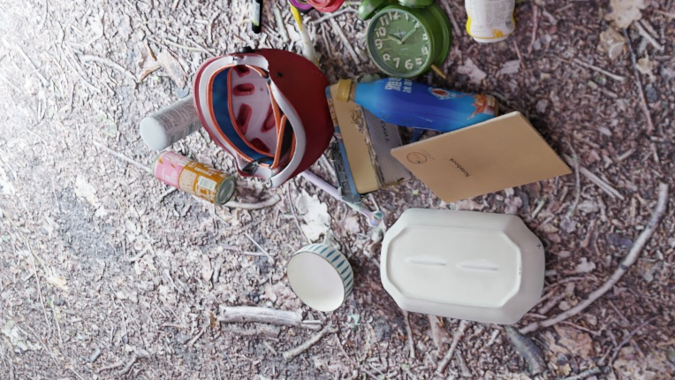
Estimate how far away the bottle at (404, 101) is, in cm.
110.3
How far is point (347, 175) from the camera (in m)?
1.259
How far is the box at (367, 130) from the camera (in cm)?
117.5
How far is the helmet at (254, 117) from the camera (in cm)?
123.1
